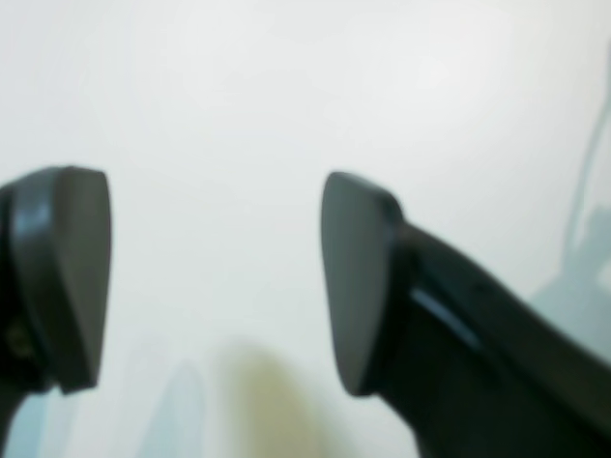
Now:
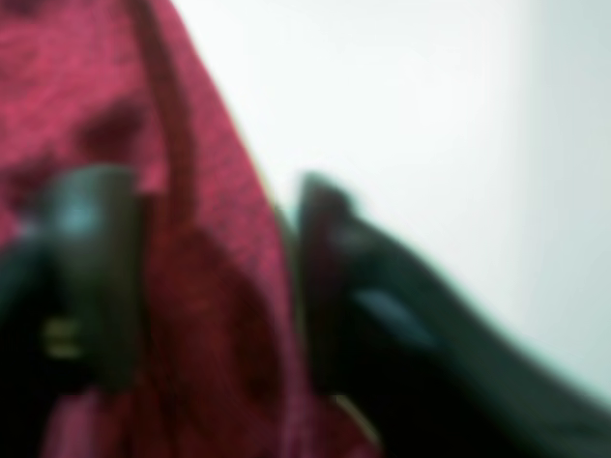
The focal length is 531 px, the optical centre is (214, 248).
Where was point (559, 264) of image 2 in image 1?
out of view
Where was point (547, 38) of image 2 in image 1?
out of view
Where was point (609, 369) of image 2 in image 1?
out of view
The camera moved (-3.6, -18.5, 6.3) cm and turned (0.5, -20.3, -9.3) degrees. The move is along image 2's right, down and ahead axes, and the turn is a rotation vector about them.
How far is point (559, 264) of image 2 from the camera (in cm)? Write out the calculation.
Match in image 1: out of view, so can't triangulate
Estimated depth ≈ 11.8 cm
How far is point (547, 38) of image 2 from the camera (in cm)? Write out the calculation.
Match in image 1: out of view, so can't triangulate
Estimated depth ≈ 12.3 cm
